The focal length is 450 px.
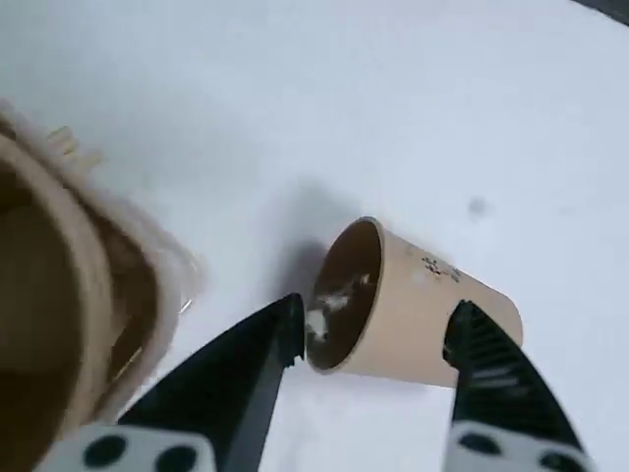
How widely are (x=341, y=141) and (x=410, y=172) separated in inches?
1.78

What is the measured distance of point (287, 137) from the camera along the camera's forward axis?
9.68 inches

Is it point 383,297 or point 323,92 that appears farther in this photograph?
point 323,92

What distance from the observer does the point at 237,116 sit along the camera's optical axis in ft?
0.786

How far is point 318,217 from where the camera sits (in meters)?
0.248

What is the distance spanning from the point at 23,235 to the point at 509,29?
298 millimetres

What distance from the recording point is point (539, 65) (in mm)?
283

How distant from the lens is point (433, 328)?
0.195 metres

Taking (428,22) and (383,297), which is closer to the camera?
(383,297)

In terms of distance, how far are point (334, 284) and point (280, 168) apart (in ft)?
0.229

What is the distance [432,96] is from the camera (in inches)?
10.51

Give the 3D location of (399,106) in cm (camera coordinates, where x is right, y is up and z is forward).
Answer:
(5.3, 7.2, 26.2)

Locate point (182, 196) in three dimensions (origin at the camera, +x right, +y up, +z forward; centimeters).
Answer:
(-6.6, 1.7, 23.1)

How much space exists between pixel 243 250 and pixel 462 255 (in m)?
0.131

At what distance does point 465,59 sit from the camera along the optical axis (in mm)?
272

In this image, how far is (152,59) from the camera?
231 mm

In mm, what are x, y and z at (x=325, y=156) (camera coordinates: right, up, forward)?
(9, 41, 250)

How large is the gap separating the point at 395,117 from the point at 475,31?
0.251 ft

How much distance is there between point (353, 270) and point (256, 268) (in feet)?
0.172

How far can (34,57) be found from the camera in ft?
0.715

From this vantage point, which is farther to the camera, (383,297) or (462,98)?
(462,98)
